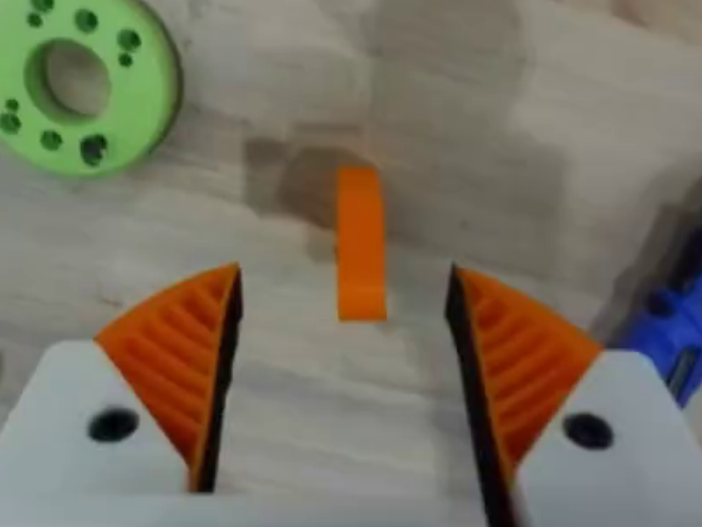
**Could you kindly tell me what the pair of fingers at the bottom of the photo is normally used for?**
They are normally used for gripping and picking up objects.

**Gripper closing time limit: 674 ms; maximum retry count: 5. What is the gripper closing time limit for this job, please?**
It is 674 ms.

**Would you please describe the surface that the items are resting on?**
They are resting on a pale, wood-grained surface.

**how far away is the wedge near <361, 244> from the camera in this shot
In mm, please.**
About 265 mm

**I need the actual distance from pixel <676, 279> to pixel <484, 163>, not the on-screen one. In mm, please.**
About 117 mm

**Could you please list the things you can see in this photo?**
There is a green disc with holes, a small orange block, a partly visible blue object, and two orange and white gripper fingers.

